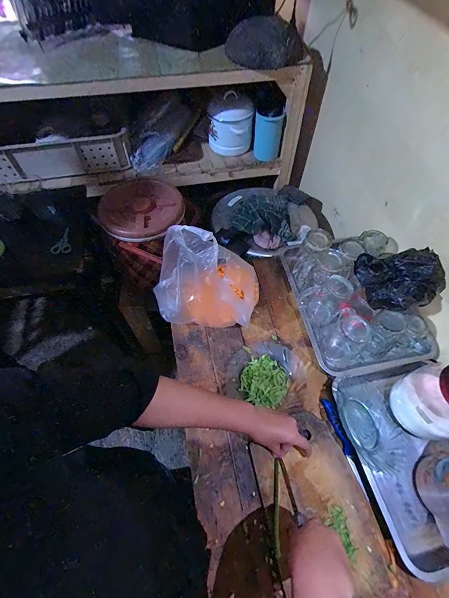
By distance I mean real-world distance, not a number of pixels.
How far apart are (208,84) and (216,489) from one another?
3.957ft

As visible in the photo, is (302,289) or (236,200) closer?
(302,289)

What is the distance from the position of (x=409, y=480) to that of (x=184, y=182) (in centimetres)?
117.1

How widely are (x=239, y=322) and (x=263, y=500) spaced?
0.359 m

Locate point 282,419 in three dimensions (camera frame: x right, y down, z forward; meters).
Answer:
(0.104, 0.218, 0.518)

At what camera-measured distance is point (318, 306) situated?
29.70 inches

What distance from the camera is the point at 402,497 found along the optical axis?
551mm

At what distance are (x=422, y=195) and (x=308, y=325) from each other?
1.319 feet

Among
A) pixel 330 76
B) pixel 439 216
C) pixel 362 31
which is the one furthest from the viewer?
pixel 330 76

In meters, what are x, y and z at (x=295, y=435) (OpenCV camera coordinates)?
(0.128, 0.246, 0.513)

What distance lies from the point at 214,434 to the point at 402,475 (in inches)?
15.02

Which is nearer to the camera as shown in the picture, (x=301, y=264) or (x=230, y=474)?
(x=230, y=474)

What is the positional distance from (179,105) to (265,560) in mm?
1335

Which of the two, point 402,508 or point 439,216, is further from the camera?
point 439,216

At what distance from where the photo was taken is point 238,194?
3.438 feet

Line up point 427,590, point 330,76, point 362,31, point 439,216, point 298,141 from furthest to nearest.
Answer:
point 298,141
point 330,76
point 362,31
point 439,216
point 427,590

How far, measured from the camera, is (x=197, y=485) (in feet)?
1.821

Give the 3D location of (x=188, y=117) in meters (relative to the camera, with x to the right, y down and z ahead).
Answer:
(-0.143, -0.723, 1.136)

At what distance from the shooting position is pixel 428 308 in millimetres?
677

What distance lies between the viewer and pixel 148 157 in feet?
3.701

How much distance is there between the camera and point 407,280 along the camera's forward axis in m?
0.620

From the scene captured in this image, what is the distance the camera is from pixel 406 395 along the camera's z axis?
23.03 inches

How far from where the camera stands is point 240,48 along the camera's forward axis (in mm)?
897
